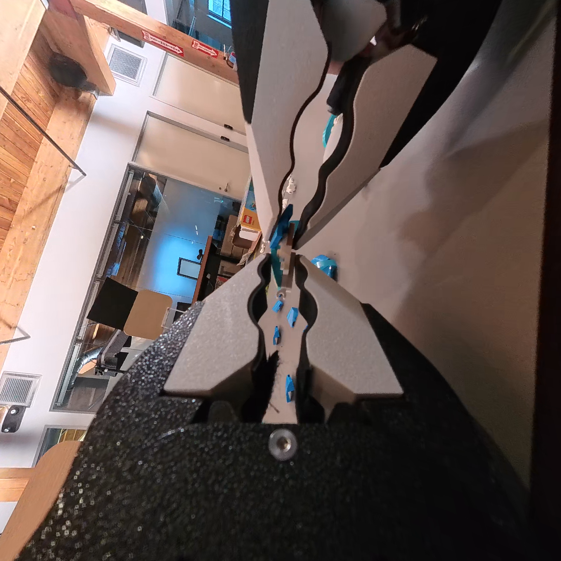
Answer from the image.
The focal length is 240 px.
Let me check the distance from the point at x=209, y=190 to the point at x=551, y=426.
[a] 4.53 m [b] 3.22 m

a

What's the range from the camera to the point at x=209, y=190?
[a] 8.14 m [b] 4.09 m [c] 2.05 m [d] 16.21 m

b

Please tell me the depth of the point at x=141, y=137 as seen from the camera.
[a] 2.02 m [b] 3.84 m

b

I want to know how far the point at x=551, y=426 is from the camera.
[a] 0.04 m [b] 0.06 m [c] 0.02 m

b

